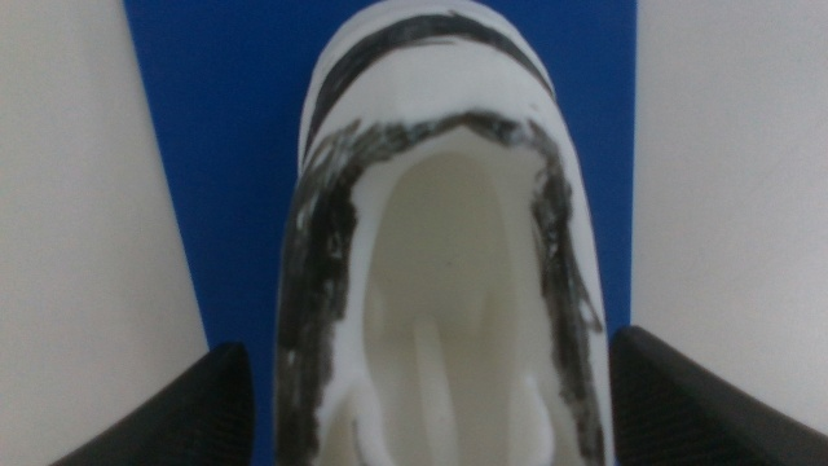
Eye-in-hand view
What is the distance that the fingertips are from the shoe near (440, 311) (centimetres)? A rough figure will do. Estimated at 4 cm.
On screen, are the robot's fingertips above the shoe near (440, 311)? No.
